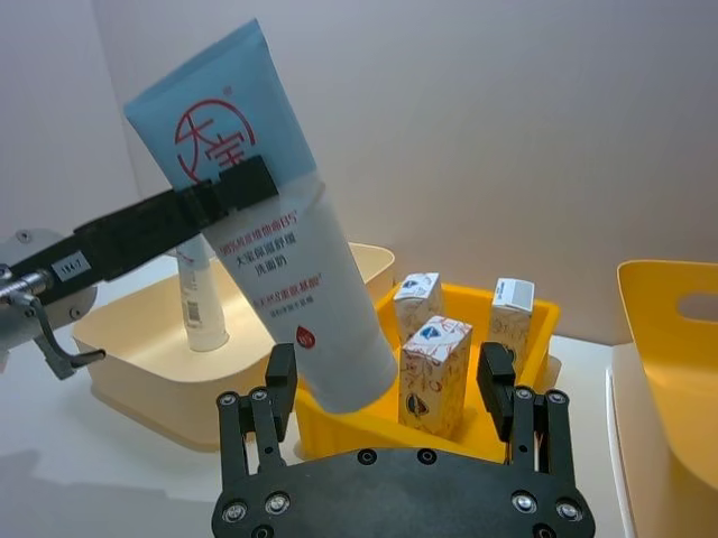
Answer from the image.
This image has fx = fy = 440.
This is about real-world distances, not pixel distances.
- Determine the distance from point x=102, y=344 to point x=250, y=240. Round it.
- Close to 41 cm.
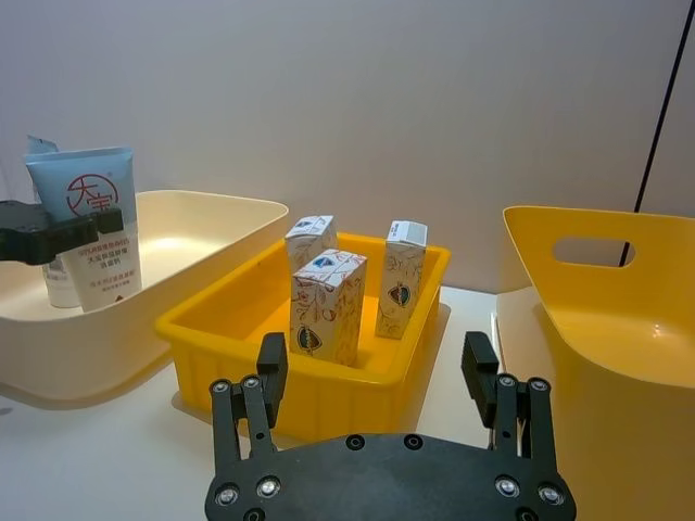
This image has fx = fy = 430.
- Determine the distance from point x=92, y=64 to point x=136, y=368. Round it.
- Close to 50 cm.
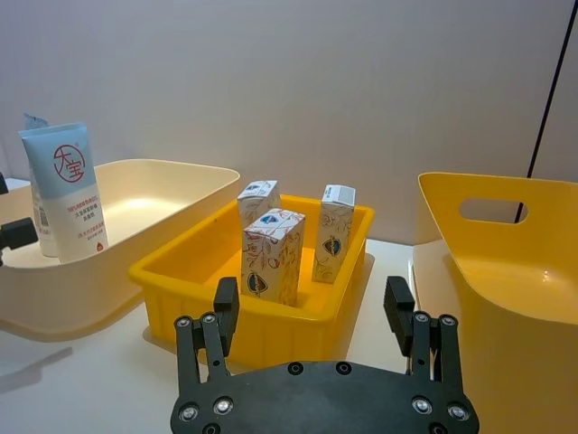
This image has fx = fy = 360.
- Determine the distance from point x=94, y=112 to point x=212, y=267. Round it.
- Close to 43 cm.
